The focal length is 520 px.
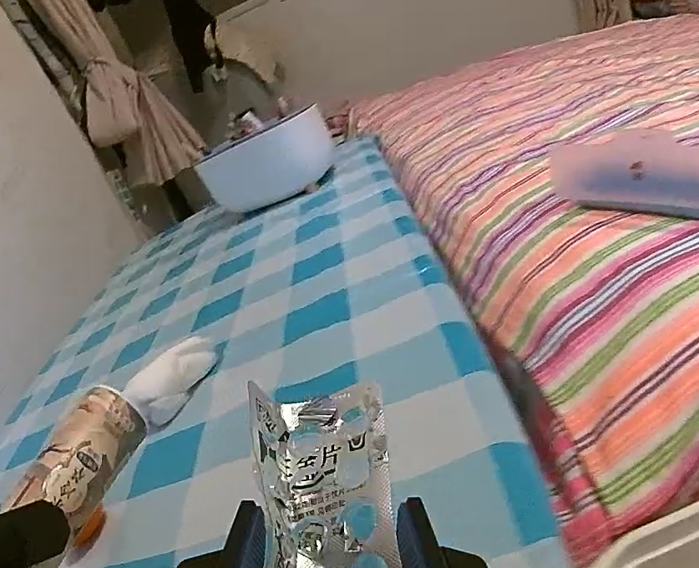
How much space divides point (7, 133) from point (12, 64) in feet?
1.006

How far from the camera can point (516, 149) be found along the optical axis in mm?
553

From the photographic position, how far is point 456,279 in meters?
0.457

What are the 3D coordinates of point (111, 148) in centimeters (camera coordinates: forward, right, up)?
(168.8, -84.6, 52.7)

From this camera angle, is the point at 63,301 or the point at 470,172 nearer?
the point at 470,172

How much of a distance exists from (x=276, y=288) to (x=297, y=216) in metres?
0.214

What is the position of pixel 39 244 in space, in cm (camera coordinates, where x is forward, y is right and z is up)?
(108.5, -74.2, 12.8)

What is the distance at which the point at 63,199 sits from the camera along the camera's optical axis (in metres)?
1.267

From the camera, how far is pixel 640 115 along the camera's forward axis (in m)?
0.498

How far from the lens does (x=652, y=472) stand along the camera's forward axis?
19.7cm

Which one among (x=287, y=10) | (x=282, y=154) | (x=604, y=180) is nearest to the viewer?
(x=604, y=180)

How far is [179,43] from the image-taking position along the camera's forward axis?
1698 mm

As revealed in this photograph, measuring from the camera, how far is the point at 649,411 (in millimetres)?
211

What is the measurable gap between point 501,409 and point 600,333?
7.8 cm

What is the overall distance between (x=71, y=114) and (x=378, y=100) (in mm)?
991

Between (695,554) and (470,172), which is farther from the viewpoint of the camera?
(470,172)

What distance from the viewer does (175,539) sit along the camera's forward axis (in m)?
0.241

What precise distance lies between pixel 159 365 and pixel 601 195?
1.128ft

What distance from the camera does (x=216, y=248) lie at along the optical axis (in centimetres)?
72.6

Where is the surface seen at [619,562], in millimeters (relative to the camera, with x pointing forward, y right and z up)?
(133, 91, -86)

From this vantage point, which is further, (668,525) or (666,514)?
(666,514)

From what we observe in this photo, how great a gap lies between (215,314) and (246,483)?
26.8cm

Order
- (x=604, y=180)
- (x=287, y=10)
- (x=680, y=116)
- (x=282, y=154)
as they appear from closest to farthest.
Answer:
(x=604, y=180)
(x=680, y=116)
(x=282, y=154)
(x=287, y=10)
